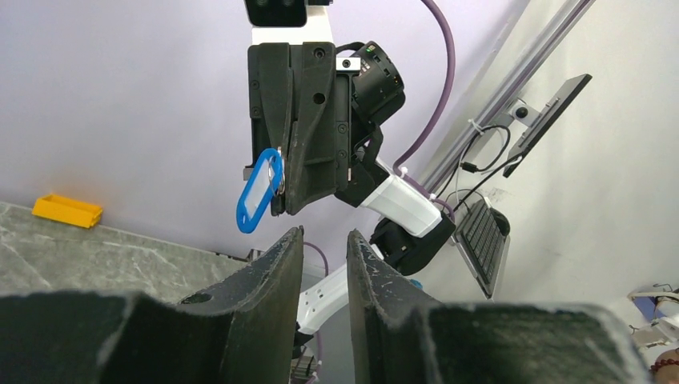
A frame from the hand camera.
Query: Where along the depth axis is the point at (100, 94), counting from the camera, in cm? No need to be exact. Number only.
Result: 62
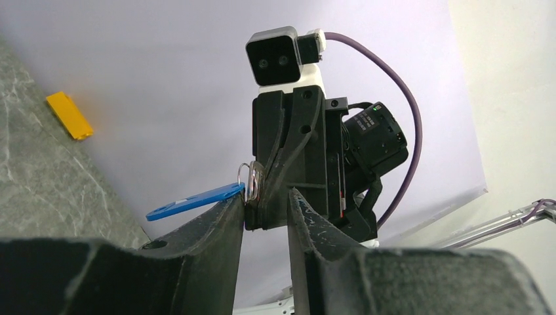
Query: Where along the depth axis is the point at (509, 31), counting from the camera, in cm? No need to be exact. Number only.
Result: 70
